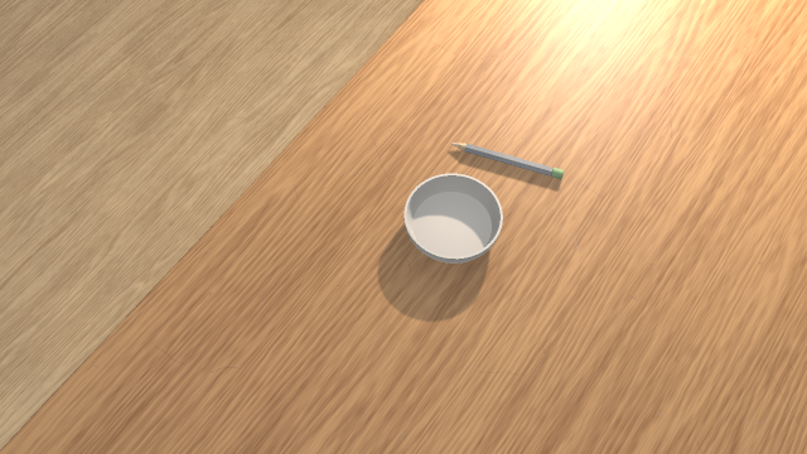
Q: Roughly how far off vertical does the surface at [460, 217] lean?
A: 90°
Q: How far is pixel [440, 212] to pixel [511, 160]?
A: 8cm
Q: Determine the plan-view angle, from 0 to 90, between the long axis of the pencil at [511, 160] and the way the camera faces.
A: 72°
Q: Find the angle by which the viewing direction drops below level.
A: 61°
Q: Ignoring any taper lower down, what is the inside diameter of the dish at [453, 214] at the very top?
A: 7cm
